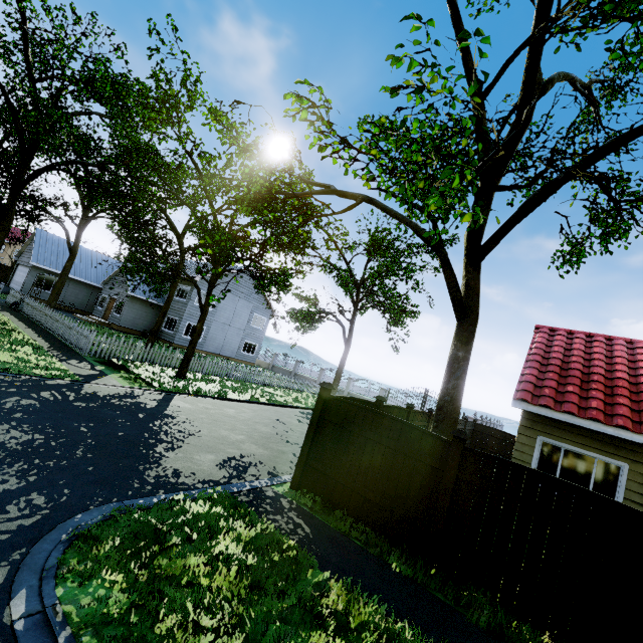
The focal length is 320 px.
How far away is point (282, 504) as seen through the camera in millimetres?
6070

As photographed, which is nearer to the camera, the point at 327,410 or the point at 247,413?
the point at 327,410

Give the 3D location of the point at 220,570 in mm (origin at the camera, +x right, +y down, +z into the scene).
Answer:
(-1196, 2946, 3809)

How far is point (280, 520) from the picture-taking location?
5457mm

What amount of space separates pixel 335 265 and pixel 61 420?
19.4 m

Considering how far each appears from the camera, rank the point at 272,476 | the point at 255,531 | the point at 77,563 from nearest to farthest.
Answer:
the point at 77,563, the point at 255,531, the point at 272,476

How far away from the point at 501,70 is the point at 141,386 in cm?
1486

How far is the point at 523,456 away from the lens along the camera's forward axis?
31.6 ft

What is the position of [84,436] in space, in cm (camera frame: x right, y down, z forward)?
(-464, 226, 631)

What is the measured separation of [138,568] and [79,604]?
1.98 feet

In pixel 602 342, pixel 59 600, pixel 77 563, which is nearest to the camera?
pixel 59 600

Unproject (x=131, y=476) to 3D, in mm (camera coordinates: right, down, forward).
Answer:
(-3190, 2601, 5387)

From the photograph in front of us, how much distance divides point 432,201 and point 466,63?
23.5ft

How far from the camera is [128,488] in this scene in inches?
197

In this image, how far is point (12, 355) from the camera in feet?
34.0

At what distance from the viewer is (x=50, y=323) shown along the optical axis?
660 inches

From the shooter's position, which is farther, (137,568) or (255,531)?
(255,531)

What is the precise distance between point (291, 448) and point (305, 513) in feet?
13.4

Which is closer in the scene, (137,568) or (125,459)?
(137,568)

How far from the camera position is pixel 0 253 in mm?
56594

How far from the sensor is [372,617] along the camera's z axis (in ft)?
12.2

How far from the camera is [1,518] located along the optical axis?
362 centimetres

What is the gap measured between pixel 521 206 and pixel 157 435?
34.9ft
